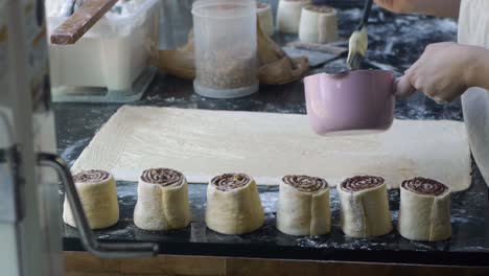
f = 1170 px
- the cinnamon roll at (364,207) width estimate: 7 cm
- distance between the pink bowl with handle at (350,101) and the cinnamon roll at (364,207): 15 cm
- the unbaked cinnamon roll at (233,204) width, estimated: 8 cm
